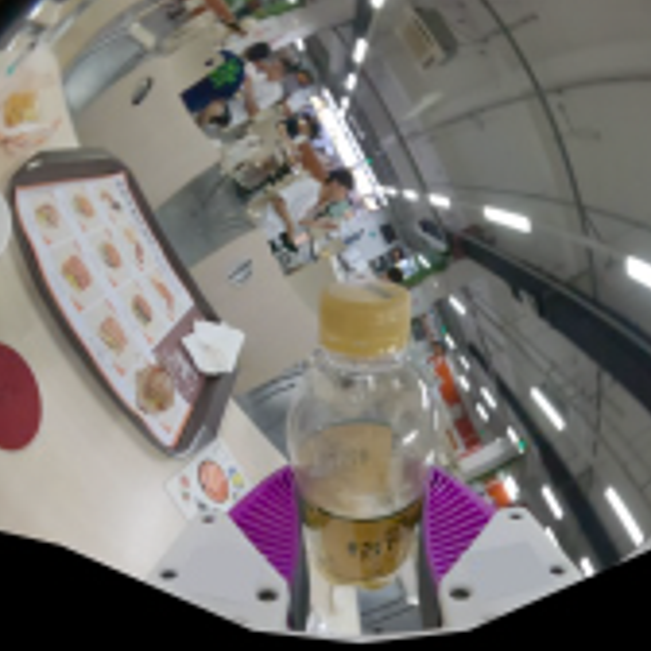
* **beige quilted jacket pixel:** Beige quilted jacket not visible
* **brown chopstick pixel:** No brown chopstick in this image
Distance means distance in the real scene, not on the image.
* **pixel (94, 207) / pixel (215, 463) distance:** 0.36 meters
